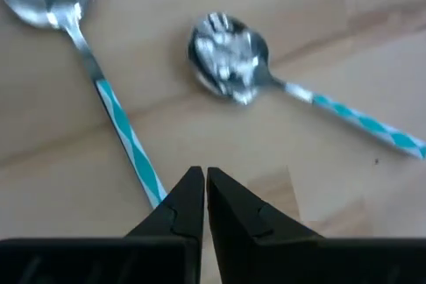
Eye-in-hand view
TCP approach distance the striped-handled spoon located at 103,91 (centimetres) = 2
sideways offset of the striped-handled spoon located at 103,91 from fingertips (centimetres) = left: 4
